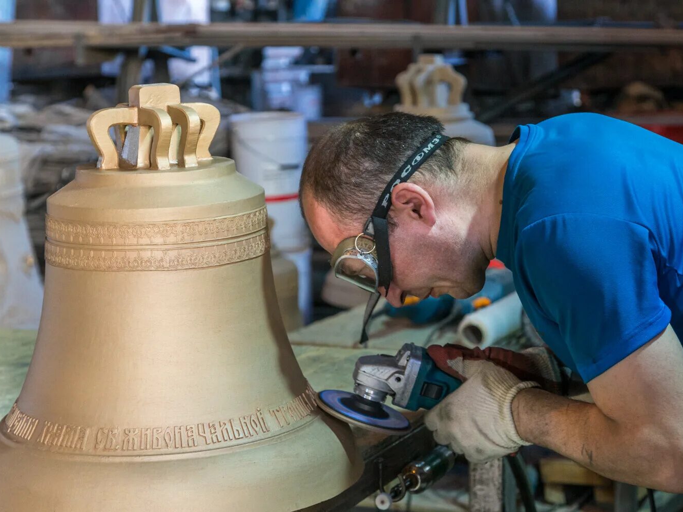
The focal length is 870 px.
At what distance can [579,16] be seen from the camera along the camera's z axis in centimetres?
663

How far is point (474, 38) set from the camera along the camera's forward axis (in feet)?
15.9

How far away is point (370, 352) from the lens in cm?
203

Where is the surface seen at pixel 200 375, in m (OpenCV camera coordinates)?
(-0.19, 0.16, 1.16)

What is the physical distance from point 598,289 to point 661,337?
0.11 metres

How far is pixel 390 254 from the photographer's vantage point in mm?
1296

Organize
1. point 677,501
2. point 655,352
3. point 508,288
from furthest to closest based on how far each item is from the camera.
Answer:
point 508,288, point 677,501, point 655,352

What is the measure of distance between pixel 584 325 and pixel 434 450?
21.0 inches

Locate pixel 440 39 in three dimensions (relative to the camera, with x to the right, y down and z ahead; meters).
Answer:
(0.56, -1.23, 4.91)

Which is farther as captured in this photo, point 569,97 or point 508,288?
point 569,97

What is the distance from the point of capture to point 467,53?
19.8 feet

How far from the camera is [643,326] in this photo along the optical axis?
1087mm

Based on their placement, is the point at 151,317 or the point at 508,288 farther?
the point at 508,288

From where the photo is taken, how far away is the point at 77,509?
1.09 meters

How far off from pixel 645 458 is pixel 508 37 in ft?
13.4

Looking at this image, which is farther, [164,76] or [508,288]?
[164,76]

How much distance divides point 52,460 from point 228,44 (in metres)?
4.03

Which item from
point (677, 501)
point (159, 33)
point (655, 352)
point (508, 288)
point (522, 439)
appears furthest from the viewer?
point (159, 33)

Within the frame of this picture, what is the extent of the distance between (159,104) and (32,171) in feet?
12.2

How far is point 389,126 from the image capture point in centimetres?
129

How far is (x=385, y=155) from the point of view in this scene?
1.27m

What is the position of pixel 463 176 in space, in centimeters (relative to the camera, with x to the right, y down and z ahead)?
(18, -12, 130)

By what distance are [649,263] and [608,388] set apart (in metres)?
0.17
